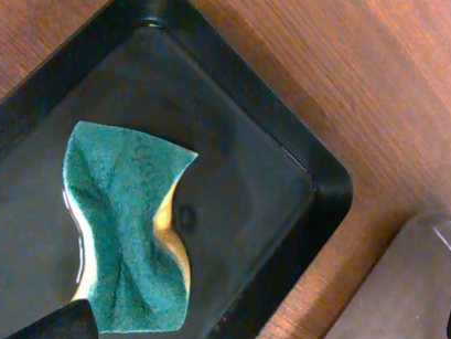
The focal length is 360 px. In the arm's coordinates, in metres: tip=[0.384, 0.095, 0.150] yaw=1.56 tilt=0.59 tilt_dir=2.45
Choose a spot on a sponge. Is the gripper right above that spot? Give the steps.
Sponge: at (125, 167)
Going straight down, the gripper lands at: (184, 241)
Offset right in the picture ~ -0.036 m
Offset up in the picture ~ 0.046 m
Picture right, in the arm's axes = (cos(yaw), sin(yaw)) = (cos(1.56), sin(1.56)) = (0.011, 1.000)
Picture up, in the arm's axes = (-sin(yaw), cos(yaw)) = (-1.000, 0.011)
Move = offset right * picture right + offset up * picture up = -0.036 * (0.011, 1.000) + 0.046 * (-1.000, 0.011) = (-0.046, -0.035) m
Target = tip + move = (0.384, 0.095) + (-0.046, -0.035) = (0.338, 0.060) m
Distance to move = sqrt((-0.046)**2 + (-0.035)**2) = 0.058 m
Lined up (within 0.02 m)? 0.058 >= 0.02, so no
